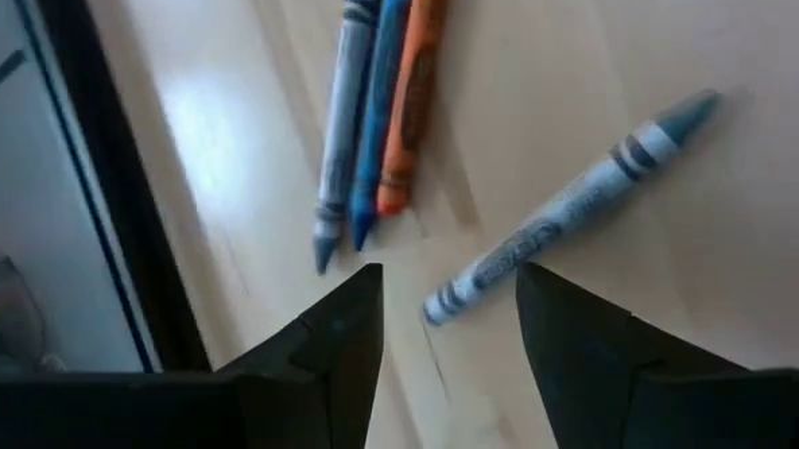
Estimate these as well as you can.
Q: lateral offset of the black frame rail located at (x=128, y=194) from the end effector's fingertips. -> Probably 134 mm to the left.
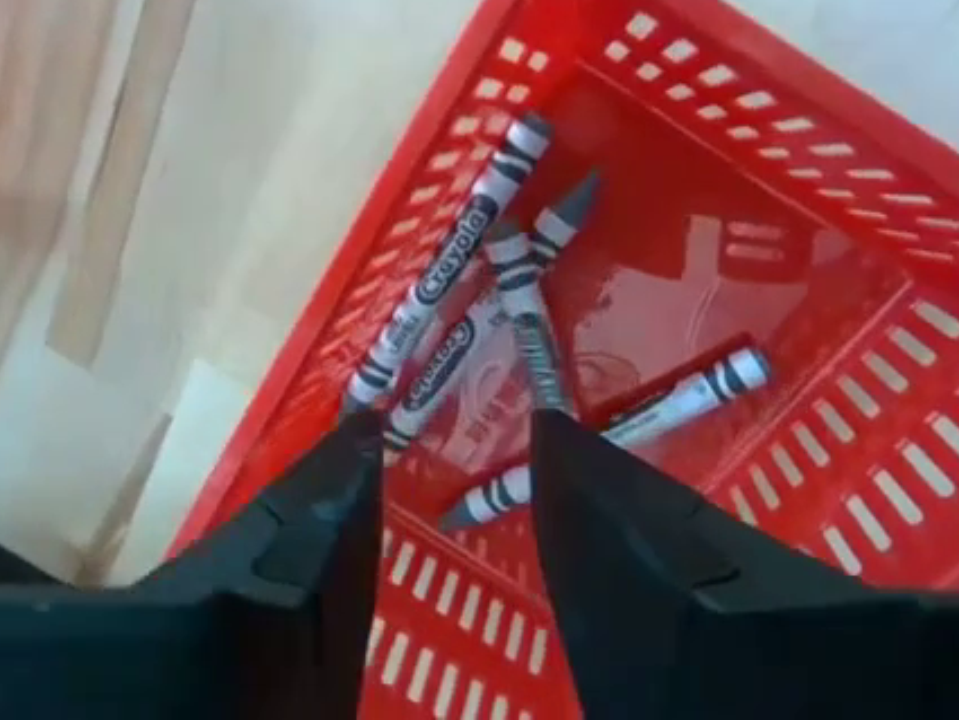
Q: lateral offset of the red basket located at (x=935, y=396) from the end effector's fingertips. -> Probably 89 mm to the right.
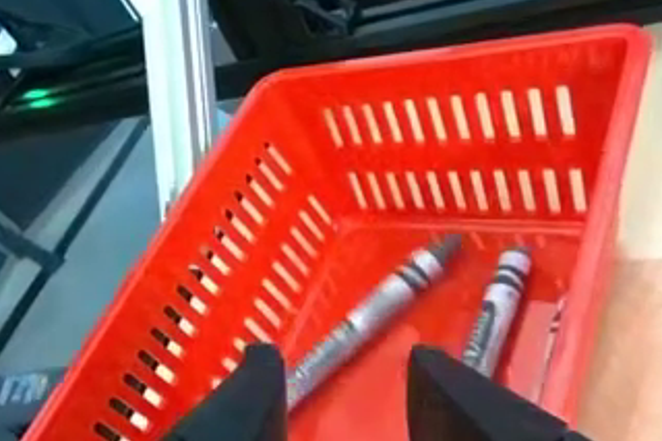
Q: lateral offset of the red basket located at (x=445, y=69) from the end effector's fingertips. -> Probably 31 mm to the right.
